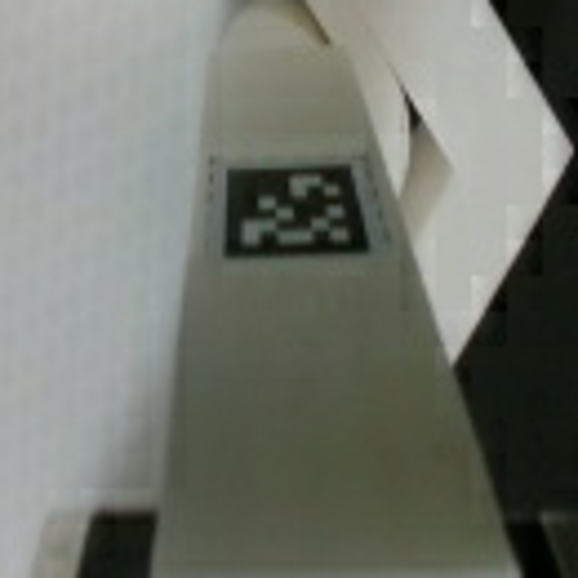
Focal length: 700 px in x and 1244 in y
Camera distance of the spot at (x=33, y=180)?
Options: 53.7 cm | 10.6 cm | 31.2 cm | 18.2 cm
18.2 cm
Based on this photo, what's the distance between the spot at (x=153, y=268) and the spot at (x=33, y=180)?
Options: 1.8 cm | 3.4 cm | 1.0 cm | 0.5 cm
3.4 cm
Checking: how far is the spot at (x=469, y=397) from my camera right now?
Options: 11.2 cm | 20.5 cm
20.5 cm
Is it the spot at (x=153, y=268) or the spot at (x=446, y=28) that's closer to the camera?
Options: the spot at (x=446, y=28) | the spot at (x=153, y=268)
the spot at (x=446, y=28)
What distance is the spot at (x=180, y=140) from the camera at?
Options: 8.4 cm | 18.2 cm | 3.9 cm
18.2 cm
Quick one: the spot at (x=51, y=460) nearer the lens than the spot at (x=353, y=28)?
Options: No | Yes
No
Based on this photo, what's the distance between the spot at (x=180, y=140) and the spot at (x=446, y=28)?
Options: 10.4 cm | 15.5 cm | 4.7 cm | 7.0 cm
7.0 cm
